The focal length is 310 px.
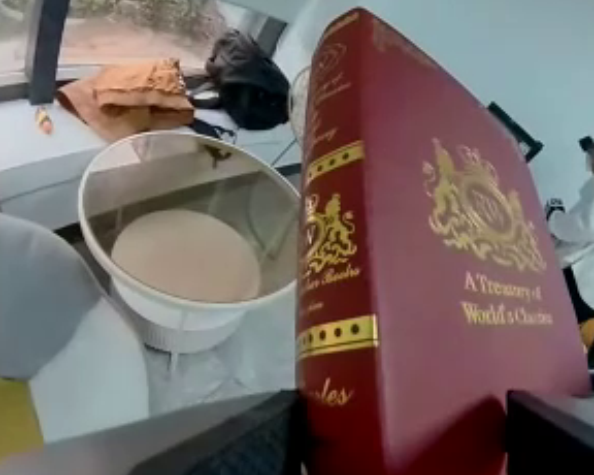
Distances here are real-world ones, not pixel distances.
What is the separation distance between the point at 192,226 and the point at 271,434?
3.642 feet

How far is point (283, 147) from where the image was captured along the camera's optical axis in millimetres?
1573

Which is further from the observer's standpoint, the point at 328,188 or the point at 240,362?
the point at 240,362

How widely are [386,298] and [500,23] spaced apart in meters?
2.273

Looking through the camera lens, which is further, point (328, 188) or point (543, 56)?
point (543, 56)

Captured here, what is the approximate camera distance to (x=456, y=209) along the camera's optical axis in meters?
0.096

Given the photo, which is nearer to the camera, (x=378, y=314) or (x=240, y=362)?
(x=378, y=314)

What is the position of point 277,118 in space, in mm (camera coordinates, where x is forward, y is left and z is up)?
(1320, 97, 492)

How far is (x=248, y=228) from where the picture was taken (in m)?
1.181

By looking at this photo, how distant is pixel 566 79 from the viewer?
135.3 centimetres

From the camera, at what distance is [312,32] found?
4.148 feet

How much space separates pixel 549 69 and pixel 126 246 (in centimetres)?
232.9

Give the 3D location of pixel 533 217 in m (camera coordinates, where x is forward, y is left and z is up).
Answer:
(0.116, -0.107, 0.010)

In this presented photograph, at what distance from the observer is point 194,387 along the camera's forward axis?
930 mm

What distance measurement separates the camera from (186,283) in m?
0.966

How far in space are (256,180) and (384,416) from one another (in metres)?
1.079

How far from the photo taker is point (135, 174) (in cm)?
93.4
